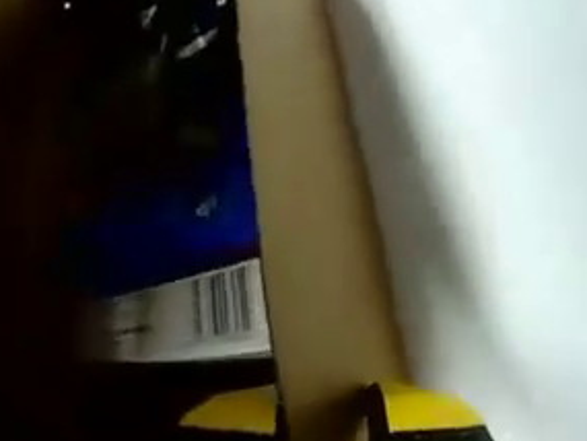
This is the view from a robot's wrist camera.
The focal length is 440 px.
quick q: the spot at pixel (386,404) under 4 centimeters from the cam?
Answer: No
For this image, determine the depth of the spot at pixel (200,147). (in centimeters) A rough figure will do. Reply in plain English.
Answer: From where the picture was taken, the spot at pixel (200,147) is about 18 centimeters away.
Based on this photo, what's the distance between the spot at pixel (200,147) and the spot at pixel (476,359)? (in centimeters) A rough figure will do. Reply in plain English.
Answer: Measured in 3D, the distance from the spot at pixel (200,147) to the spot at pixel (476,359) is 14 centimeters.
